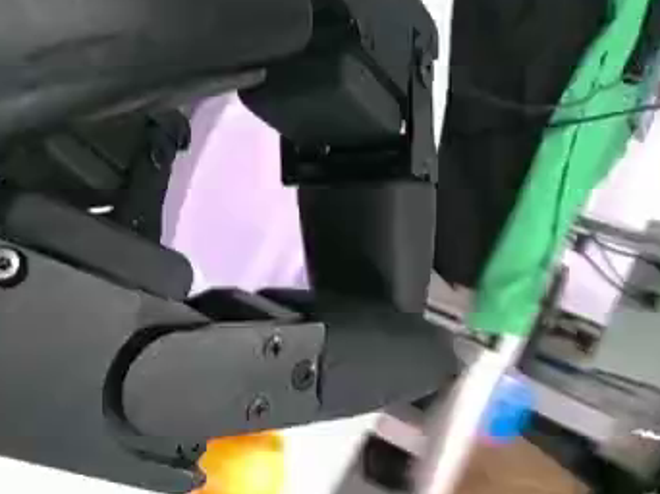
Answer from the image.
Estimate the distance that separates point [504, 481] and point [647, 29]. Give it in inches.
31.9 inches
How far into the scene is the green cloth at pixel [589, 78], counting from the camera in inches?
32.2 inches
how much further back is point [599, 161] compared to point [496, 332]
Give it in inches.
8.2 inches
